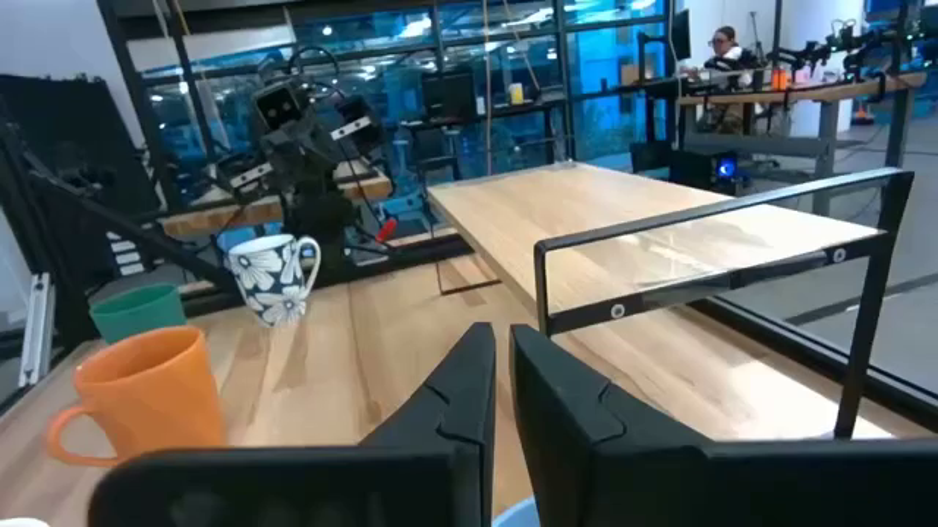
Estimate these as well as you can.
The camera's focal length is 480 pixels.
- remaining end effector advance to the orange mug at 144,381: 7.3 inches
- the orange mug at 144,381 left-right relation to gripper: Left
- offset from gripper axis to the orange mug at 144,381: 9.4 inches left, then 5.6 inches down
